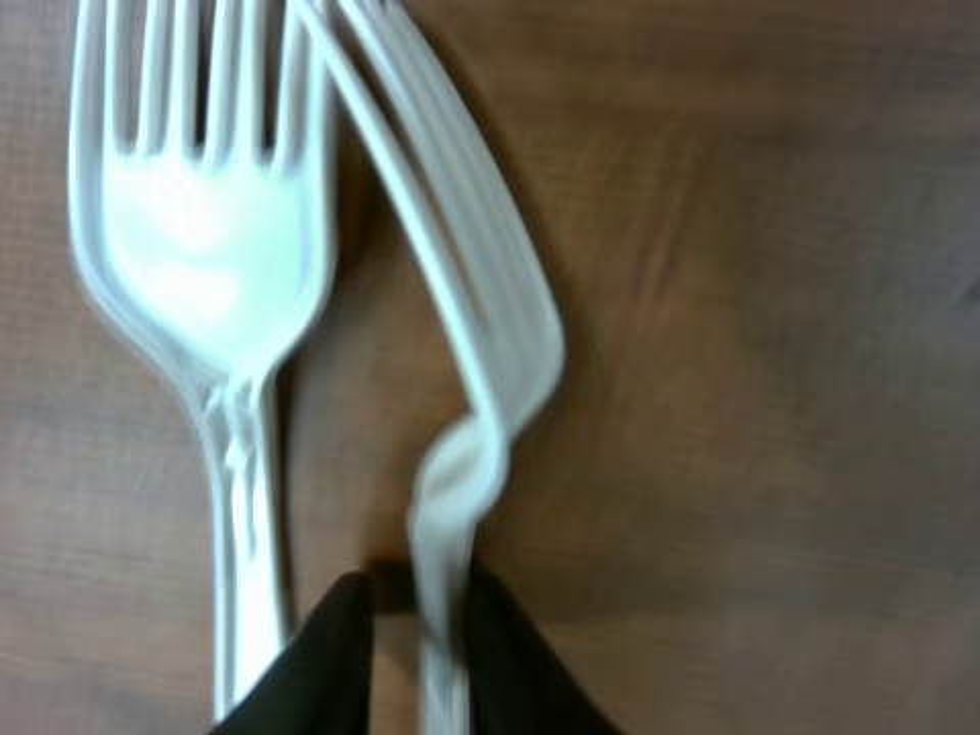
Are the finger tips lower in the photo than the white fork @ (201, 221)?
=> Yes.
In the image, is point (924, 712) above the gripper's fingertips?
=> No.
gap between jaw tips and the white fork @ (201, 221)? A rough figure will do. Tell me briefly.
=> It's 0.06 m.
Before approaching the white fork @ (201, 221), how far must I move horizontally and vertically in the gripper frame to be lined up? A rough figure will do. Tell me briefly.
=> Move the gripper 0.03 m left and 0.05 m up.
